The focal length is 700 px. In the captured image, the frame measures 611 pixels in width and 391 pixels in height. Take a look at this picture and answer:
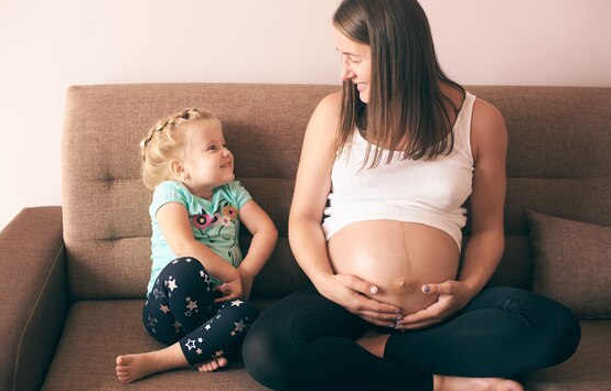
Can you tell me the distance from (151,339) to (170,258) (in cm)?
21

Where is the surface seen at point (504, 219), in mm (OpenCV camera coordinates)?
(572, 70, 1999)

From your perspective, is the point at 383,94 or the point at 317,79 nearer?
the point at 383,94

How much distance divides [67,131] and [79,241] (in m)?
0.30

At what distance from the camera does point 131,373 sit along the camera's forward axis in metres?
1.54

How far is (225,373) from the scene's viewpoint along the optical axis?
1.59 meters

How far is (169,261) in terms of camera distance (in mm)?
1793

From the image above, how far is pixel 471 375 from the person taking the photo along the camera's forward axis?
5.09 feet

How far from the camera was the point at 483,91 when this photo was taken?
2017 millimetres

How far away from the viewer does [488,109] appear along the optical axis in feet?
5.96

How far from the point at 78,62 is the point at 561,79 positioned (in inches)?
60.3

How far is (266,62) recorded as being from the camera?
2157 millimetres

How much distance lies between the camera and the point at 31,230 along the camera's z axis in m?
1.88

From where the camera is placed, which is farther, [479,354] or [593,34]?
[593,34]

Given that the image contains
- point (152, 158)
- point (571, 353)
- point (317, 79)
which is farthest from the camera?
point (317, 79)

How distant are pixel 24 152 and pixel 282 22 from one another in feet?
2.93

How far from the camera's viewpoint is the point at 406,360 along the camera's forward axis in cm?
159

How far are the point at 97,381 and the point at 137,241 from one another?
0.47 meters

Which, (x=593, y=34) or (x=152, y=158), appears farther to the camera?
(x=593, y=34)

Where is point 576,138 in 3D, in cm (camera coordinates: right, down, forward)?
(77, -16, 199)

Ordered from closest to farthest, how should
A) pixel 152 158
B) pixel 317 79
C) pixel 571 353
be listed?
pixel 571 353 < pixel 152 158 < pixel 317 79

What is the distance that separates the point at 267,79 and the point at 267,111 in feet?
0.85

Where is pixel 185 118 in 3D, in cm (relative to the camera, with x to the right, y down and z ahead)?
(-32, -20, 185)
